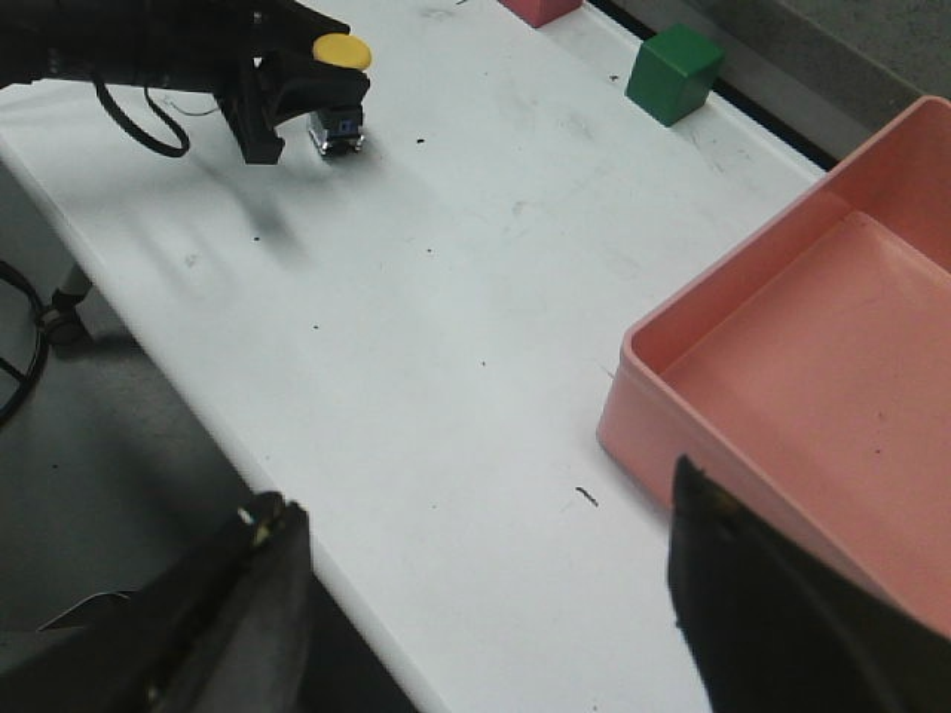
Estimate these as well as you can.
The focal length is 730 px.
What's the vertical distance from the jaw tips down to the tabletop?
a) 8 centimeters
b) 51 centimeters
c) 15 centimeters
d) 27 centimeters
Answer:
d
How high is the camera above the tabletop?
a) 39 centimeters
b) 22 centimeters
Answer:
a
